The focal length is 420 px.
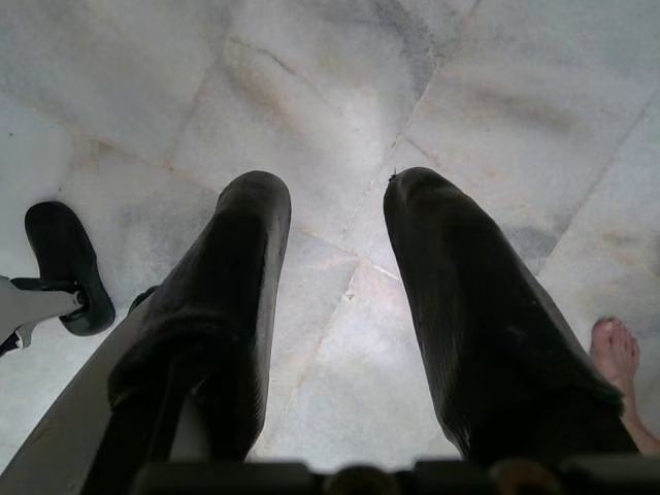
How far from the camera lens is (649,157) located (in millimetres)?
658

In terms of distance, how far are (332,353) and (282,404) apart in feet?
0.383

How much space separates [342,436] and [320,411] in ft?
0.188

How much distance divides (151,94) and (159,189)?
0.434 ft

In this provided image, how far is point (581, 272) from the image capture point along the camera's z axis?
66.1 centimetres

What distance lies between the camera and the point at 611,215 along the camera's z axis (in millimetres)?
661

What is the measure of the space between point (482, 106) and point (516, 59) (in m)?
0.088

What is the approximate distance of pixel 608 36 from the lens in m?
0.630

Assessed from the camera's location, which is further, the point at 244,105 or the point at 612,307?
the point at 612,307

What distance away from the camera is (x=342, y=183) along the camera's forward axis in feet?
2.020

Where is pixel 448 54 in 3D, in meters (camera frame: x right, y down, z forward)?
(0.179, -0.273, 0.611)

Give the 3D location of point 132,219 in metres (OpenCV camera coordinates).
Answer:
(-0.281, -0.029, 0.596)

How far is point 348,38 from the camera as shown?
599 mm

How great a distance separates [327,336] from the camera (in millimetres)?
651

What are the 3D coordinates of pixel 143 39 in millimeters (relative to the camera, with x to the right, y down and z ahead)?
(-254, -276, 573)

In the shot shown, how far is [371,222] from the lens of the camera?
627mm

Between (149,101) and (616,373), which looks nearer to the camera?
(149,101)

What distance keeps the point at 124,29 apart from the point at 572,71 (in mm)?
659

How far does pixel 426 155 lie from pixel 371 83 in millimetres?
133

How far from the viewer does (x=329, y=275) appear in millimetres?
637
